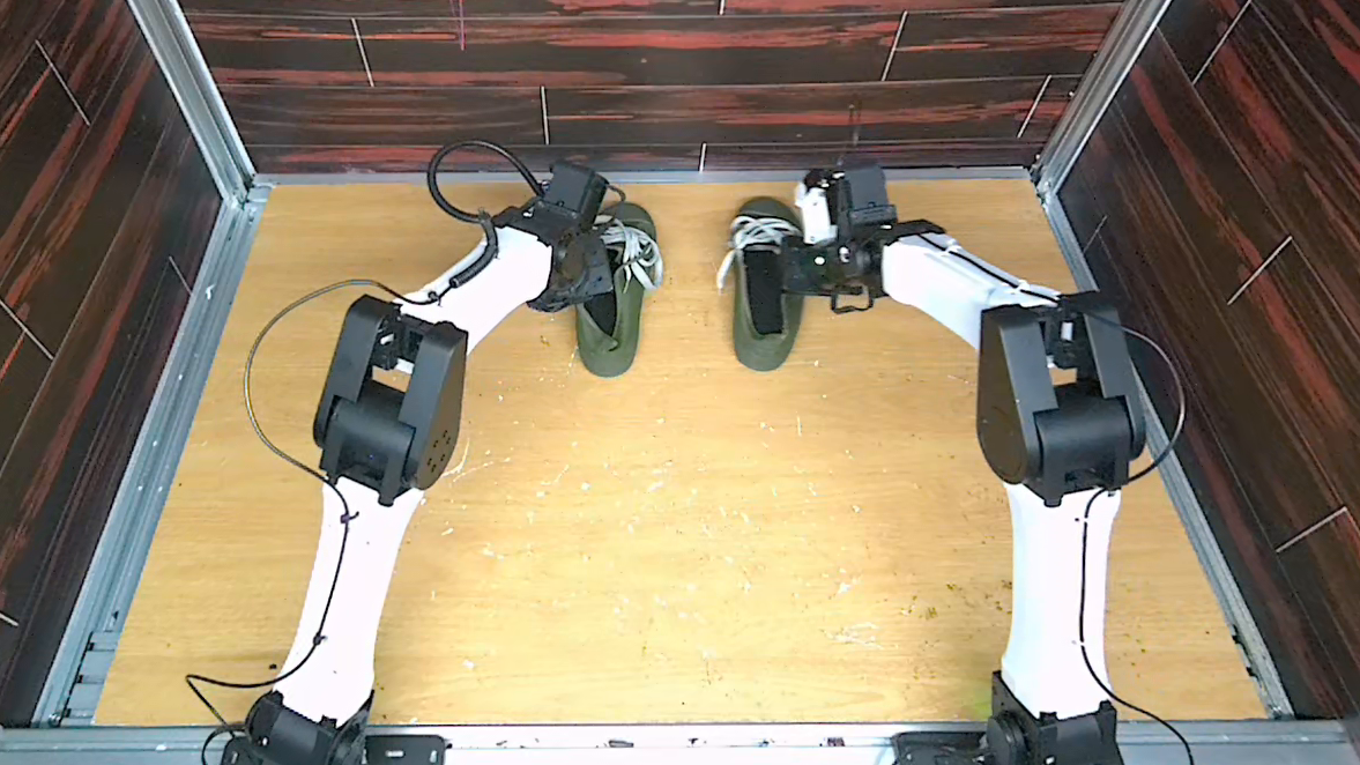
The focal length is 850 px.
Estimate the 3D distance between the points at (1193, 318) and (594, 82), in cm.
76.1
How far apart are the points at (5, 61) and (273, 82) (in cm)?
36.1
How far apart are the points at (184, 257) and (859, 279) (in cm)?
86.1
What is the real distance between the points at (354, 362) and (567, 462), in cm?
39.4
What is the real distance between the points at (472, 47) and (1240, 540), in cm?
102.9
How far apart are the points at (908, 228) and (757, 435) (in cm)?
30.6
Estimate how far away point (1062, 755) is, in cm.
65.0
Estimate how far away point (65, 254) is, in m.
0.86
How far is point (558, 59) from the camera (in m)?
1.08
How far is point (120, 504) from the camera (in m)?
0.97
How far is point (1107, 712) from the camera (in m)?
0.65
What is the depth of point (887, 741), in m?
0.79
